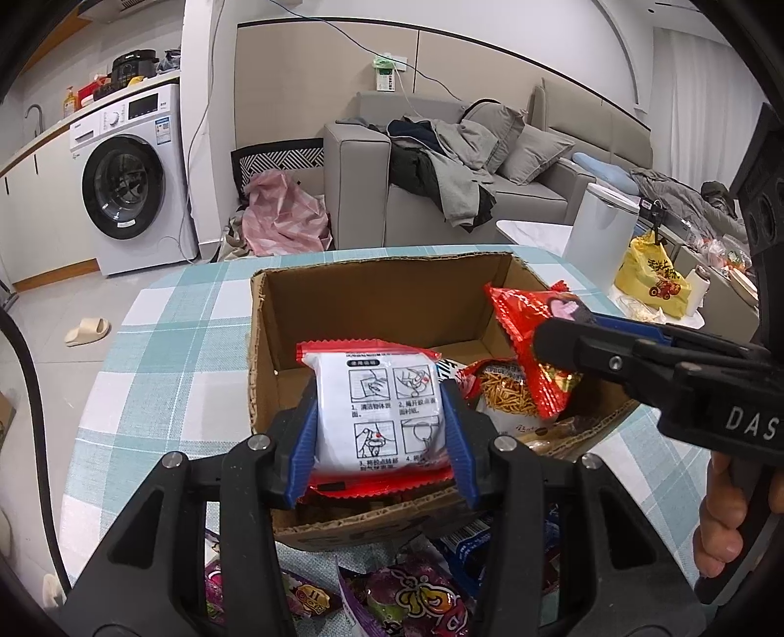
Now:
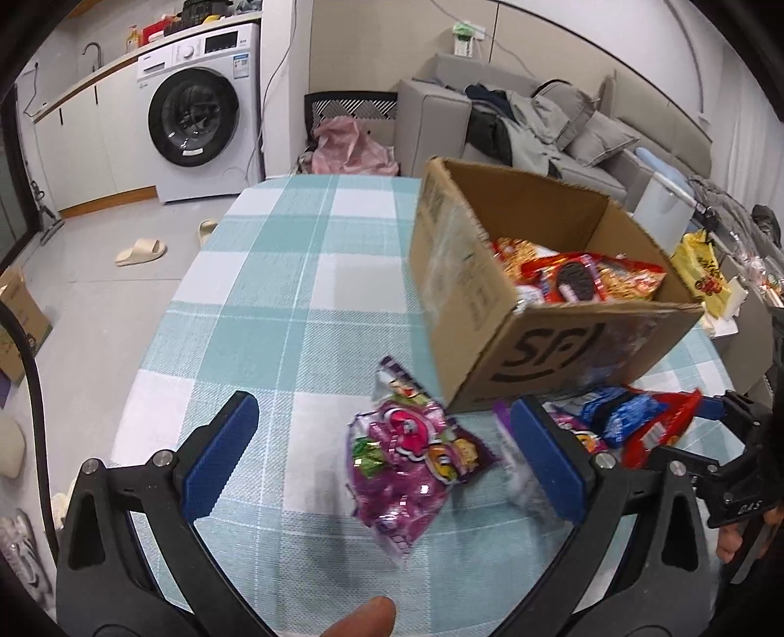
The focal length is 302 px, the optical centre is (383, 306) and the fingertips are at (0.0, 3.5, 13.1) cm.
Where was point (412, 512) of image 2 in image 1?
out of view
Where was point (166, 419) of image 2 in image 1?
[86, 542]
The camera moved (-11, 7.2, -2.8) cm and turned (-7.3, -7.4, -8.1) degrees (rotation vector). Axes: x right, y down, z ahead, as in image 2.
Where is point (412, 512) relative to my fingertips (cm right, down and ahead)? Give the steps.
Match in image 1: out of view, so can't triangulate
Estimated depth ≈ 14.3 cm
Right of the camera ≈ 1.7 cm
Down from the camera ≈ 11.8 cm
Offset = (right, down, depth) - fingertips = (1.7, 11.8, 14.3) - (0.0, 3.5, 13.1) = (1.7, 8.3, 1.2) cm
Would closing now pinch that exact spot? no
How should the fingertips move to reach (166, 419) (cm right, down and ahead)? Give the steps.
Match in image 1: (86, 542)
Lens distortion: too large to triangulate
Estimated depth ≈ 19.0 cm
Right of the camera ≈ -18.1 cm
Down from the camera ≈ 9.4 cm
Offset = (right, down, depth) - fingertips = (-18.1, 9.4, 19.0) - (0.0, 3.5, 13.1) = (-18.1, 5.9, 5.9) cm
Would closing now pinch that exact spot? no
